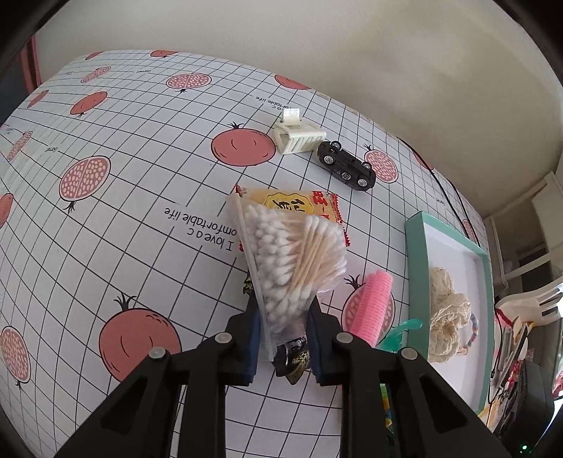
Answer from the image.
Not the pixel distance, the real one: how far is the cotton swab bag at 294,255 from the tray at 454,254 in cm? Leave out the unit.
=> 31.0
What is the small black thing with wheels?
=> A toy car
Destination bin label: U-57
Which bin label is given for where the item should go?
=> U-57
how far apart the spot at 106,247 and point 354,179
I need it in cm. Leave out the unit.
=> 25.2
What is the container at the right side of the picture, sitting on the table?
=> A white tray with a green rim
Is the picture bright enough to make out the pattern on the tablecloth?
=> Yes, the lighting is bright enough to see the pattern clearly.
I want the one farther from the camera, point 228,272 or point 321,291.
=> point 228,272
Nearer to camera: the cotton swab bag at 294,255, or the tray at 454,254?
=> cotton swab bag
